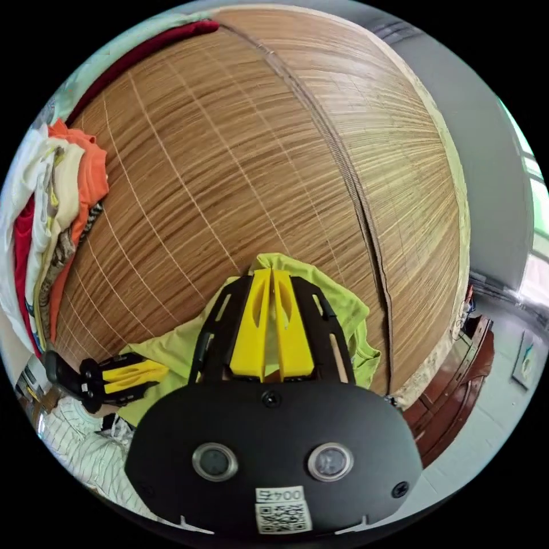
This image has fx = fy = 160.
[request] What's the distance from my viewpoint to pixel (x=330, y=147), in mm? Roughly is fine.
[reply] ~158 mm
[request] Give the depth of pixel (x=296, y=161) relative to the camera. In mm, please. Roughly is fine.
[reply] ~156 mm
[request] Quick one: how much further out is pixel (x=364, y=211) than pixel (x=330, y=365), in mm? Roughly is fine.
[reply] ~139 mm
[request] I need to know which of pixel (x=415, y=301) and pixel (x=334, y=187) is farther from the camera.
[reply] pixel (x=415, y=301)
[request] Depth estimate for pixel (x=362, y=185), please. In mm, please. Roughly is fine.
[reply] ~185 mm
